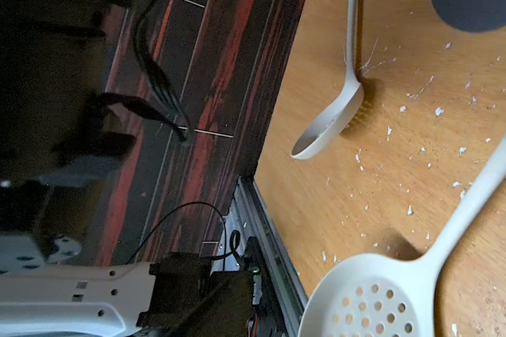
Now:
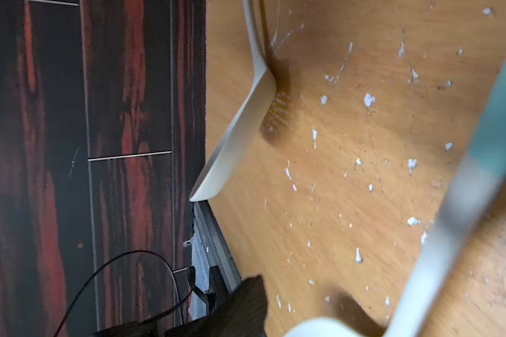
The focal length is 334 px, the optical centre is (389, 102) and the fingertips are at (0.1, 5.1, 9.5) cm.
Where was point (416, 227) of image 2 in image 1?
[458, 187]
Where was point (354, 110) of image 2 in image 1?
[426, 116]
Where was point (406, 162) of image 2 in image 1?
[458, 149]
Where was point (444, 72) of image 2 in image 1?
[492, 100]
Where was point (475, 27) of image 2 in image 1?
out of view
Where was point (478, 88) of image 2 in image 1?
out of view
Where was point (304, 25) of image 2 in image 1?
[396, 59]
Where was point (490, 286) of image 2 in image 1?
[505, 216]
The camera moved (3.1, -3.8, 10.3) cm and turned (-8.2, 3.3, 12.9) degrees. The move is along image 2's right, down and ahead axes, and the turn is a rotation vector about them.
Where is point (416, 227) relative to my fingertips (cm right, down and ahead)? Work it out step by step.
Match in image 1: (458, 187)
Lens distortion: small
Corrected for the turn = (458, 187) rotated by (8.2, -3.3, -12.9) degrees = (448, 123)
Parallax in y = 123 - 227 = -104 px
Pixels from centre = 123 - 102 = 21 px
Depth = (focal length * move down - pixels from centre * move ahead) / parallax = (334 * (-3.8) - 21 * 10.3) / (-104) = (-1269.2 - 216.3) / (-104) = -1485.5 / (-104) = 14.3 cm
Right of the camera ~ 1.1 cm
Down from the camera ~ 5.0 cm
Offset = (right, down, depth) - fingertips = (1.1, 5.0, 14.3) - (0.1, 5.1, 9.5) = (1.0, -0.1, 4.8) cm
Between the fingers? no
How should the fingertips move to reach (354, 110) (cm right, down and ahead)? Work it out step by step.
Match in image 1: (426, 116)
Lens distortion: small
Corrected for the turn = (426, 116) rotated by (8.2, -3.3, -12.9) degrees = (404, 62)
Parallax in x = 404 - 354 = 50 px
Pixels from centre = 404 - 389 = 15 px
Depth = (focal length * move right - pixels from centre * move ahead) / parallax = (334 * 3.1 - 15 * 10.3) / 50 = (1035.4 - 154.5) / 50 = 880.9 / 50 = 17.6 cm
Right of the camera = (x - centre x) * depth / focal length = (354 - 389) * 17.6 / 334 = -1.8 cm
Down from the camera = (y - centre y) * depth / focal length = (110 - 102) * 17.6 / 334 = 0.4 cm
Offset = (right, down, depth) - fingertips = (-1.8, 0.4, 17.6) - (0.1, 5.1, 9.5) = (-1.9, -4.7, 8.1) cm
Between the fingers? no
